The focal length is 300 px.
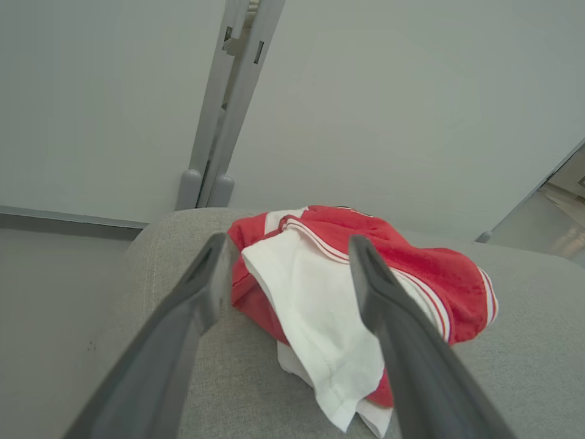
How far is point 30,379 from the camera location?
1.404ft

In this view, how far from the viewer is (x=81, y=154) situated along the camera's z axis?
0.552 metres

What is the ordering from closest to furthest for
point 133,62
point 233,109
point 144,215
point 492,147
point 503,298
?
point 503,298
point 133,62
point 233,109
point 144,215
point 492,147

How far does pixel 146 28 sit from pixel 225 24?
0.405 ft

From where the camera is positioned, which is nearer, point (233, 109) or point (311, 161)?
point (233, 109)

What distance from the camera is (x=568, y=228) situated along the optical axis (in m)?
2.871

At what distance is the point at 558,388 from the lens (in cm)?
31.1

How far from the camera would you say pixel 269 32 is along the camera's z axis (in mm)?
516

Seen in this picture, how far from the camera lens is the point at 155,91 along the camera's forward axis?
0.525 m

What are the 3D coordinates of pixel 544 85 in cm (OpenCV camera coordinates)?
(58.4, -31.2, 71.5)

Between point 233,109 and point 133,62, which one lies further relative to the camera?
point 233,109

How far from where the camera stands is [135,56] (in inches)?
19.14

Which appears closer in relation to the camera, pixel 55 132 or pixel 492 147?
pixel 55 132

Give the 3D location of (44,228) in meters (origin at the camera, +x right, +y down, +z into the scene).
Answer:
(-0.576, 0.019, 0.656)

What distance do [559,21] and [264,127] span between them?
63.9 centimetres

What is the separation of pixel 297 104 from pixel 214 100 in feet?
0.522

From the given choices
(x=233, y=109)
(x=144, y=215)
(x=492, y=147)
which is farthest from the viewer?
(x=492, y=147)

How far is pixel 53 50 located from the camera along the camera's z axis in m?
0.449

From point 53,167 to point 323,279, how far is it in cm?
61.3

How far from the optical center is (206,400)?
0.665 ft

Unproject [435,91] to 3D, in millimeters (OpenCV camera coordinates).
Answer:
(300, -270, 658)

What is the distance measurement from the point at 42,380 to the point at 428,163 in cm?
92.0

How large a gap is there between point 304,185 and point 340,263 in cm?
54.2
